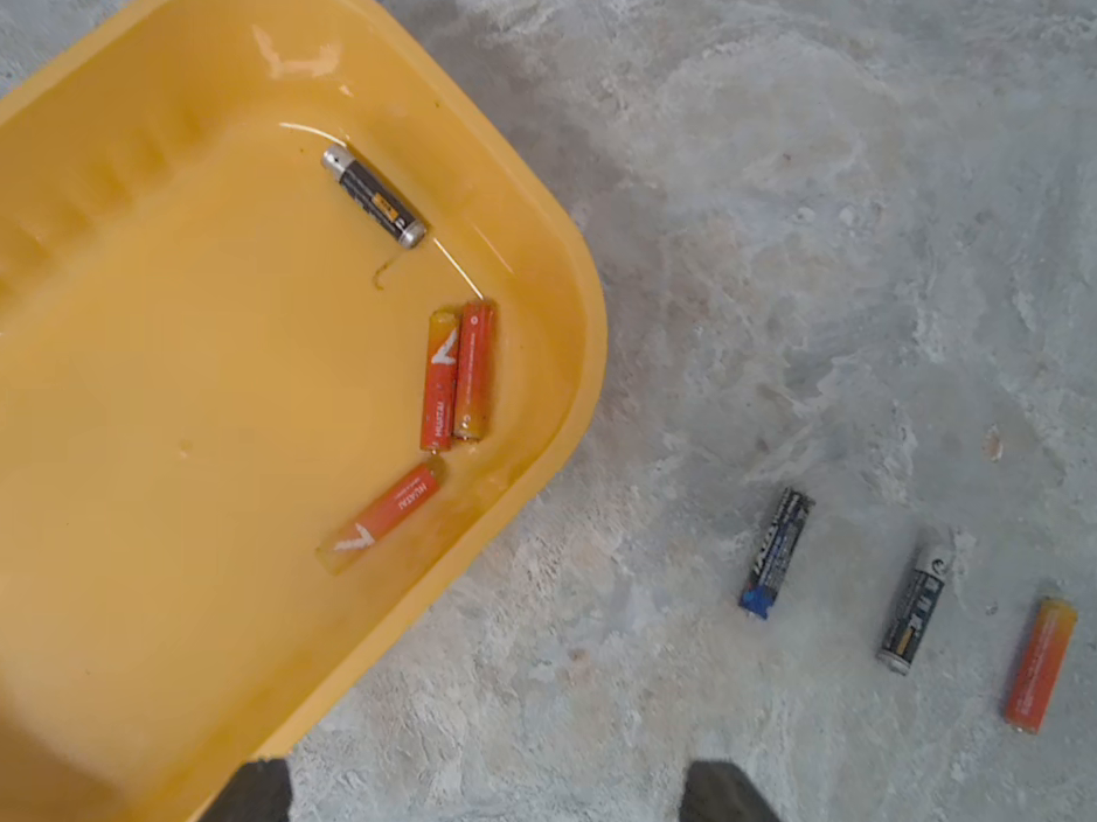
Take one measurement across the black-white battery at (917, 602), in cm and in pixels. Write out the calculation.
True size ≈ 4.6 cm
Edges: (893, 668), (943, 537)
Size in the image = √((943 − 893)² + (668 − 537)²) = 140 px
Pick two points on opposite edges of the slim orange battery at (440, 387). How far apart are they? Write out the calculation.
True size ≈ 4.5 cm
Edges: (436, 451), (446, 309)
Size in the image = √((446 − 436)² + (451 − 309)²) = 142 px
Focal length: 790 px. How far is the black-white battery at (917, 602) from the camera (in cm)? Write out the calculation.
Distance = focal length × true size ÷ size in the image = 790 × 4.6 ÷ 140 = 26.0 cm
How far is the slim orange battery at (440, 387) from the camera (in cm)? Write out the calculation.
Distance = focal length × true size ÷ size in the image = 790 × 4.5 ÷ 142 = 25.0 cm
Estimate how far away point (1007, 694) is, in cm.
27.6
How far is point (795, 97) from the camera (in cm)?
30.8
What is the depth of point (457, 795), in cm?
25.4
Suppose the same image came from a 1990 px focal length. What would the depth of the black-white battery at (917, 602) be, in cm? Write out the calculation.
Distance = focal length × true size ÷ size in the image = 1990 × 4.6 ÷ 140 = 65.4 cm
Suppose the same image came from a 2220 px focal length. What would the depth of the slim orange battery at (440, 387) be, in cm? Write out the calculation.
Distance = focal length × true size ÷ size in the image = 2220 × 4.5 ÷ 142 = 70.4 cm
